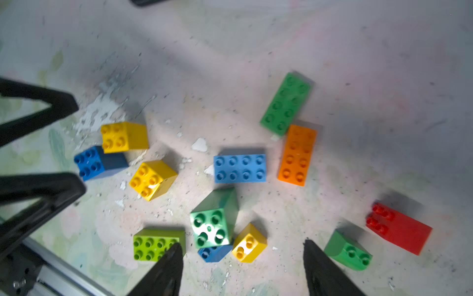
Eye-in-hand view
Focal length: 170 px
> The lego at (x=212, y=222) is where the orange brick at (x=297, y=155) has to end up. Which way does it move, left or right?
left
> The direction from the lego at (x=212, y=222) to the green oblong brick at (x=286, y=102) in the image: down or up?
up
> Work out the camera-relative left/right, up/down and forward/back move that takes the green oblong brick at (x=286, y=102) to the spot where the light-blue brick at (x=240, y=168) is.
0.054m to the left / 0.073m down / 0.008m forward
> Does the orange brick at (x=297, y=155) measure less than 0.07m in width? (yes/no)
yes
> To be placed on the orange brick at (x=297, y=155), does the lego at (x=212, y=222) have to go down or up in the frame?
up
